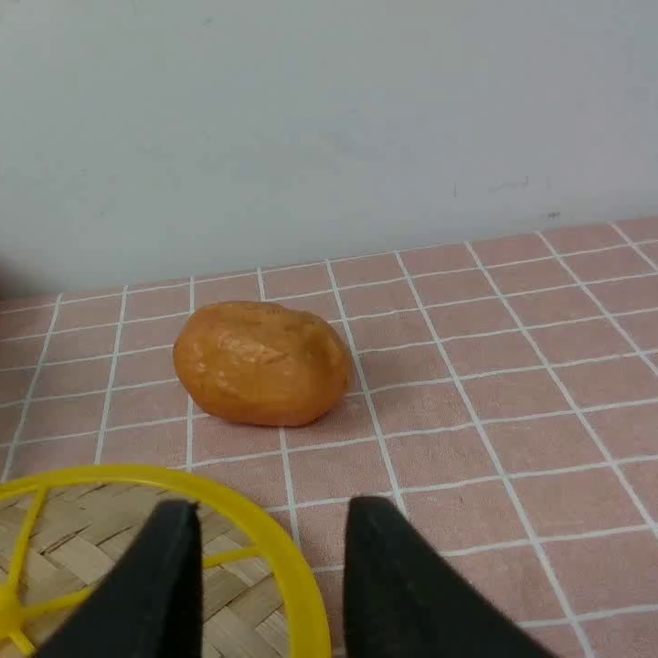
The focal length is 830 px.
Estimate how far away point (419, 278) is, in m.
0.553
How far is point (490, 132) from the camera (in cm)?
55.1
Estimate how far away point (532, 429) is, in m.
0.403
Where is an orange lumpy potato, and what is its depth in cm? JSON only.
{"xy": [261, 364], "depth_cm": 40.2}
